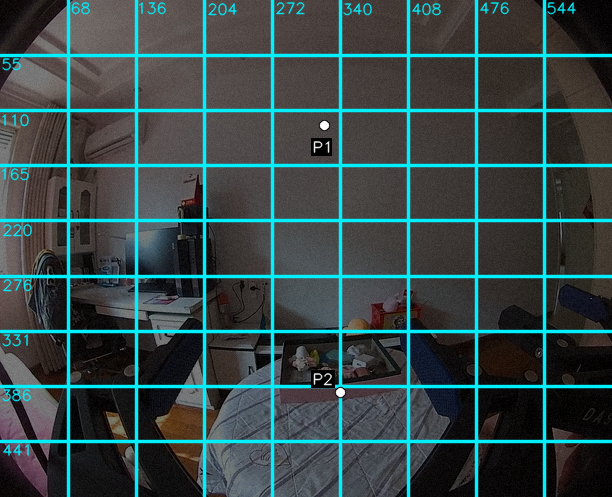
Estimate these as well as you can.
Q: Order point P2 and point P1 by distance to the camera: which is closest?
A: point P2
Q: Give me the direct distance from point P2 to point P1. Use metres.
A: 1.71
